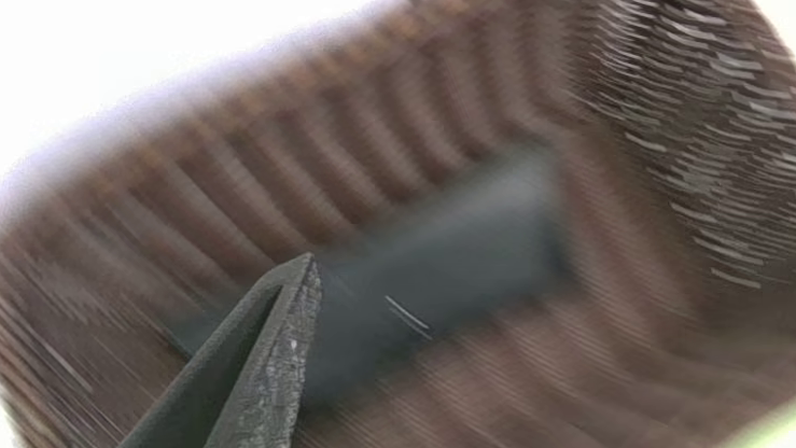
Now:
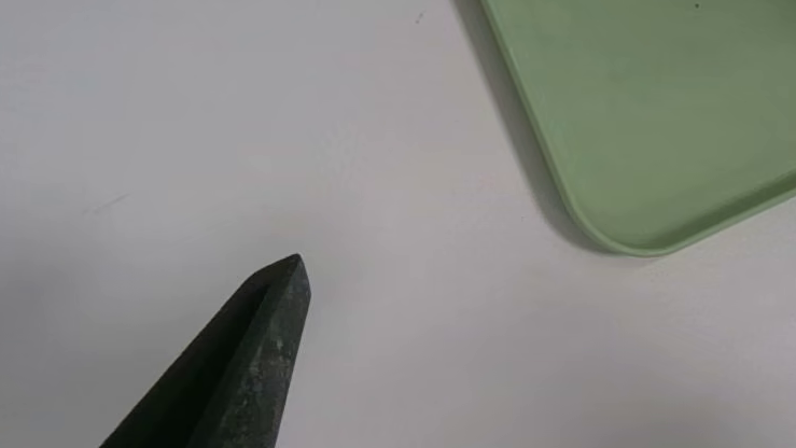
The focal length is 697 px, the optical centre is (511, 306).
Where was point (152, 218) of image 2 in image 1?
out of view
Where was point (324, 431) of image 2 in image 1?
out of view
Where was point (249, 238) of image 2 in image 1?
out of view
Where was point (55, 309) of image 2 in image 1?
out of view
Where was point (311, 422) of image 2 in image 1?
out of view
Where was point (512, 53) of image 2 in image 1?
out of view
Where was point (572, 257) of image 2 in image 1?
out of view
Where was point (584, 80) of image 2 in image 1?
out of view
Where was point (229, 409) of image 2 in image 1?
on the gripper
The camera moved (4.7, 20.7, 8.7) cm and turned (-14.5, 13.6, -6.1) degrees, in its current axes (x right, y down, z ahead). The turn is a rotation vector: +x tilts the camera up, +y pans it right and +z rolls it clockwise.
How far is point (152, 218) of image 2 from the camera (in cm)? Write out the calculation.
Match in image 1: out of view, so can't triangulate
Depth by eye ≈ 23.8 cm
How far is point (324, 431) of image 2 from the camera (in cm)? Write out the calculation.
Match in image 1: out of view, so can't triangulate
Depth by eye ≈ 25.2 cm
